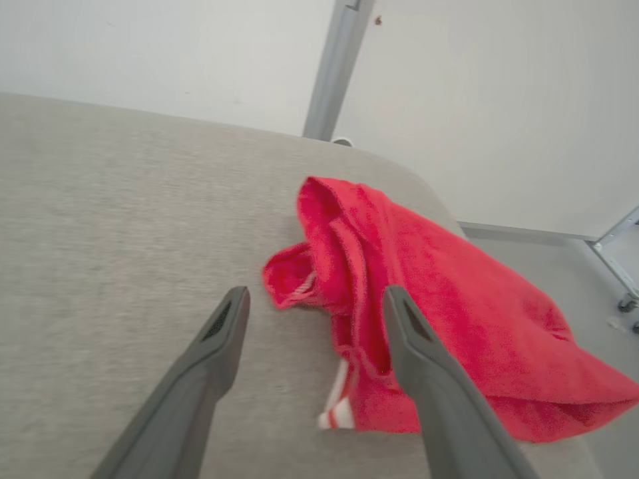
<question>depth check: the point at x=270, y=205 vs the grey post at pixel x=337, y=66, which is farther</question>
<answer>grey post at pixel x=337, y=66</answer>
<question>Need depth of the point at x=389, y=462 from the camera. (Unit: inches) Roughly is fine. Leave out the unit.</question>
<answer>6</answer>
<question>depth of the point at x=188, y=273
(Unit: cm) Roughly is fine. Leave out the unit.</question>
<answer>19</answer>
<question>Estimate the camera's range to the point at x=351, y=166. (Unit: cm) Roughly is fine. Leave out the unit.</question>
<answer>35</answer>
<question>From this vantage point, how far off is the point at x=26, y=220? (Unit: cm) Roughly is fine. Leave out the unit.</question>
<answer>19</answer>
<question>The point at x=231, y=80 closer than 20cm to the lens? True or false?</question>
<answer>false</answer>
